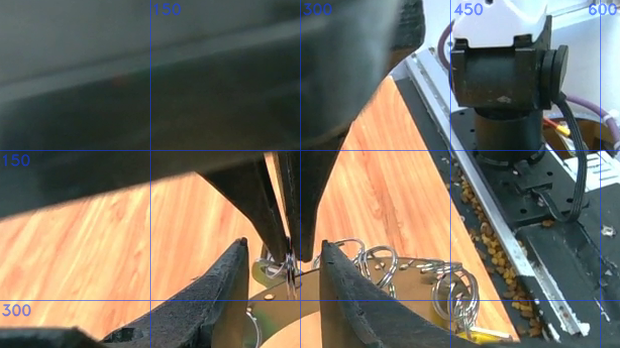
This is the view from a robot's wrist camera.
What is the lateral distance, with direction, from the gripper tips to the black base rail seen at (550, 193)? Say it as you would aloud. right by twenty-four centimetres
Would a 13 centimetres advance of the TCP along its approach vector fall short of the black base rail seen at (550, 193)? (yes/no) yes
